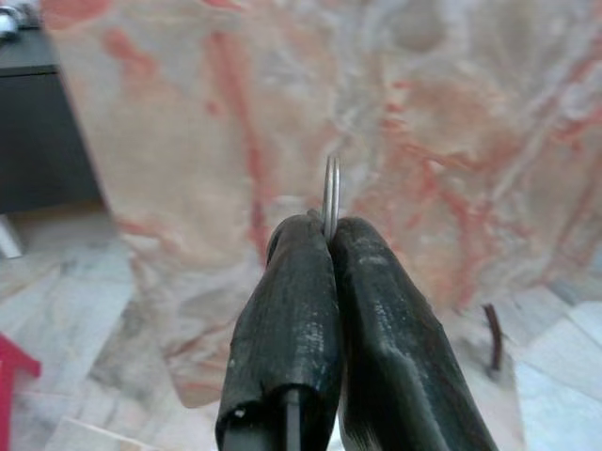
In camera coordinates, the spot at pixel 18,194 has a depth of 89.9 cm.
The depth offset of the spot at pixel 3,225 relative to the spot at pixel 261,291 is 96.7 cm.
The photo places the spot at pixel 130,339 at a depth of 91.7 cm.
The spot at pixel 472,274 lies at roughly 64.9 cm from the camera.
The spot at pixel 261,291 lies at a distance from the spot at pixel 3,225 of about 125.6 cm.
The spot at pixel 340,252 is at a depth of 7.7 cm.
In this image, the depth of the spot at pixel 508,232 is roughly 61.2 cm.
